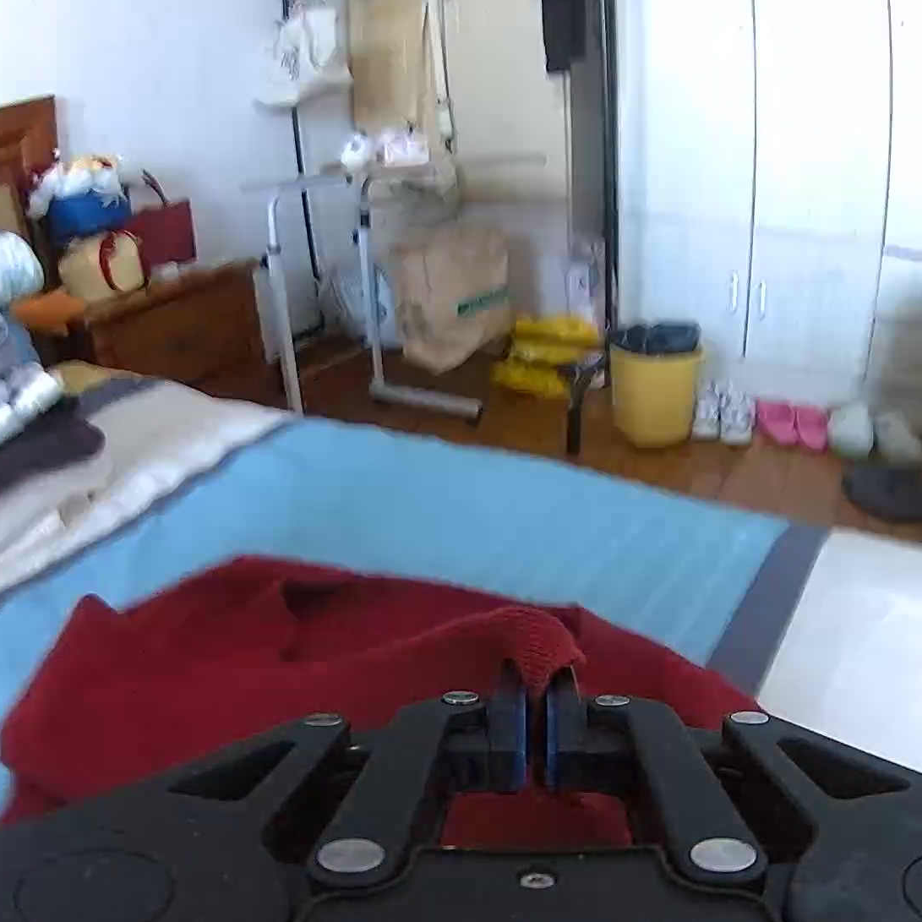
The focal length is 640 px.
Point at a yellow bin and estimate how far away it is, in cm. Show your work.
Pixel: (653, 385)
Endpoints: (612, 396), (694, 399)
Size in pixels = √((694 - 612)² + (399 - 396)²) = 82 px
Real size ≈ 19.4 cm
Distance = focal length × real size / size in pixels = 640 × 19.4 / 82 = 151.4 cm
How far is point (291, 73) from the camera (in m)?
1.327
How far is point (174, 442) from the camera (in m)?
0.614
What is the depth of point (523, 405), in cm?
168.7
